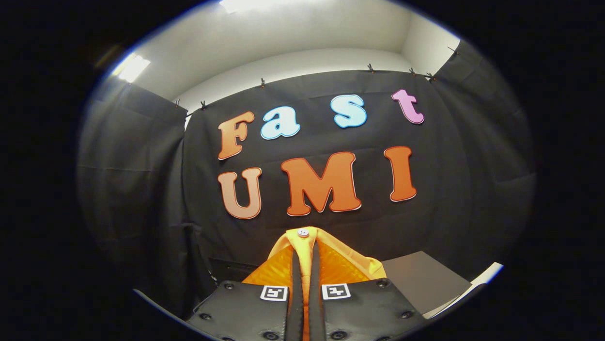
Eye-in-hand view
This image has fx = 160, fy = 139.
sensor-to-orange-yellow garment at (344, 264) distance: 91 mm
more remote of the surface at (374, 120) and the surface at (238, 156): The surface at (238, 156)
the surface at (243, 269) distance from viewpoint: 465 mm
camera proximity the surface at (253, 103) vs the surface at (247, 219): The surface at (247, 219)
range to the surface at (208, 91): 1372 mm
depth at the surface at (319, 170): 772 mm
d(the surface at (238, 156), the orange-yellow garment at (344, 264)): 925 mm
